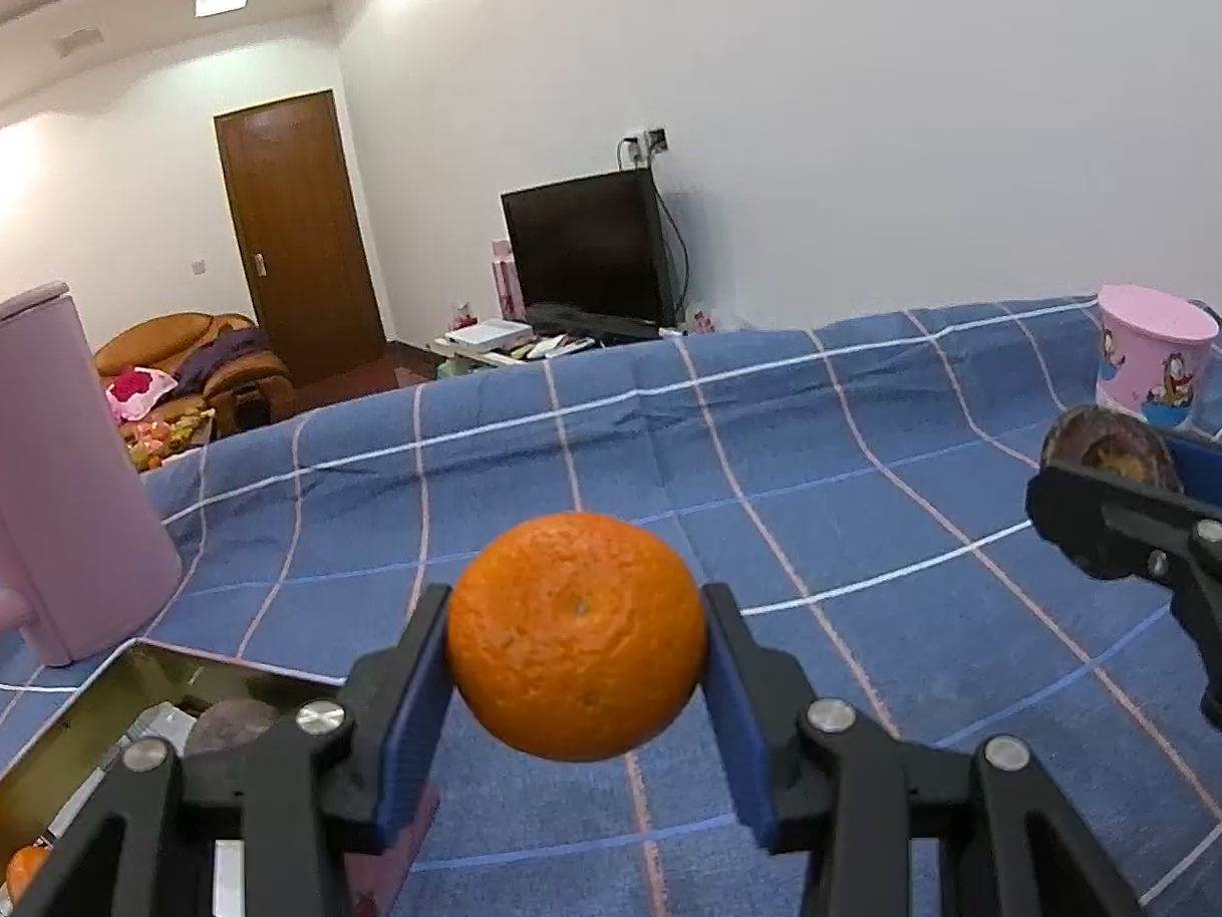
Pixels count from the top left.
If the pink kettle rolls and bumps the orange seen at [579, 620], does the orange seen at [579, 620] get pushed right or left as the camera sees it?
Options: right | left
right

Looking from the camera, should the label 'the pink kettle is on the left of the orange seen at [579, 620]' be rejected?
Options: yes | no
no

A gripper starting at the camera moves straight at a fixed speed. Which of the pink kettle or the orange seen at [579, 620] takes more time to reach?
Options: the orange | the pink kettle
the pink kettle

